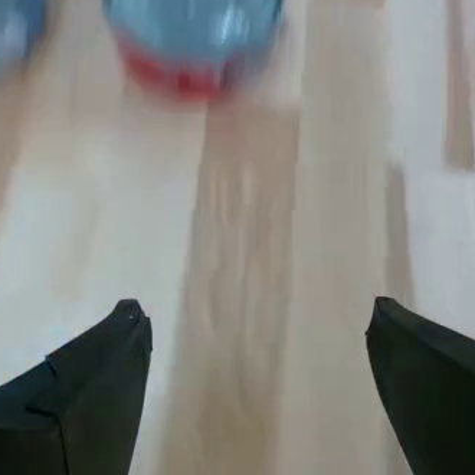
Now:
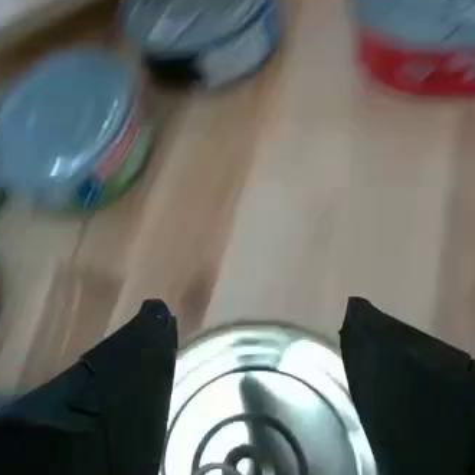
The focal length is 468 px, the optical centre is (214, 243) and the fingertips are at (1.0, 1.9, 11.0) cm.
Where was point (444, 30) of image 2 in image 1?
[187, 44]
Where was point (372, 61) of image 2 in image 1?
[129, 63]
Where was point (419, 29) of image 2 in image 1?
[166, 40]
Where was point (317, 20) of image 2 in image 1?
[80, 12]
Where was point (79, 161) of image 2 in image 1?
out of view
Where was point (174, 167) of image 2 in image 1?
out of view
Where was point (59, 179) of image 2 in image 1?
out of view
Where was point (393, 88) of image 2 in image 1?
[149, 92]
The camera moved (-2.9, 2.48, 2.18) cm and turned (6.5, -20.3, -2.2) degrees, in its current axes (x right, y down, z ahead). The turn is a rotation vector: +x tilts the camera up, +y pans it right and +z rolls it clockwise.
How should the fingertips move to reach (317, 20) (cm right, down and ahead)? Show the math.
Same point in image 1: (80, 12)
Lens distortion: small
With the camera's turn undone = (80, 12) rotated by (-6.5, 20.3, 2.2) degrees = (259, 80)
Disparity in y = 80 − 20 = 60 px
Pixels from centre = 80 − 243 = -163 px
Depth = (focal length × move down − pixels from centre × move ahead) / disparity = (468 × 2.48 − (-163) × 2.18) / 60 = (1160.64 − (-355.34)) / 60 = 1515.98 / 60 = 25.3 cm
Right of the camera = (x − centre x) × depth / focal length = (317 − 214) × 25.3 / 468 = 5.6 cm
Down from the camera = (y − centre y) × depth / focal length = (20 − 243) × 25.3 / 468 = -12.1 cm
From the fingertips = (right, down, depth) − fingertips = (5.6, -12.1, 25.3) − (1.0, 1.9, 11.0) = (4.6, -14.0, 14.3) cm
Between the fingers? no
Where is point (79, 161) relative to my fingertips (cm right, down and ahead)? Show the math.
Same point in image 1: out of view, so can't triangulate
Estimated depth ≈ 21.8 cm
Right of the camera = (x − centre x) × depth / focal length = (79 − 214) × 21.8 / 468 = -6.3 cm
Down from the camera = (y − centre y) × depth / focal length = (161 − 243) × 21.8 / 468 = -3.8 cm
From the fingertips = (right, down, depth) − fingertips = (-6.3, -3.8, 21.8) − (1.0, 1.9, 11.0) = (-7.3, -5.7, 10.8) cm
Between the fingers? no
